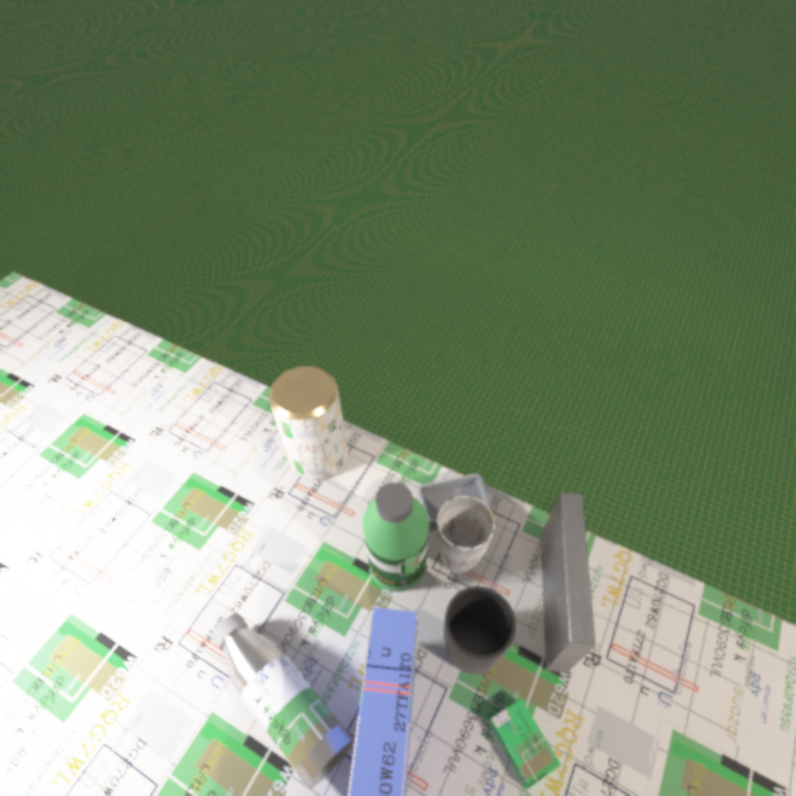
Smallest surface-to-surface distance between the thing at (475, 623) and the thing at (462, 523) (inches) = 1.2
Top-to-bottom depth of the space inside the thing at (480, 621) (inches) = 2.8
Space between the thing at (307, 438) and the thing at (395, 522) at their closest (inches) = 3.7
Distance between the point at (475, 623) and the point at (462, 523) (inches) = 3.6
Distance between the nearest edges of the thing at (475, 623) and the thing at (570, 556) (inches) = 1.4
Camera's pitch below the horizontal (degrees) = 53
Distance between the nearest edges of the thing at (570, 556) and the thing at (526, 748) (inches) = 1.4
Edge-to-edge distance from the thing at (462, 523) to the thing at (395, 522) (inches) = 0.3
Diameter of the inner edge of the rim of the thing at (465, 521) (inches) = 1.9
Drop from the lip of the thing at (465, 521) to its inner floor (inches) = 3.1
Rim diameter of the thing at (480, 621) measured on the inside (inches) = 2.0
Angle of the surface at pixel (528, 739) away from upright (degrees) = 90
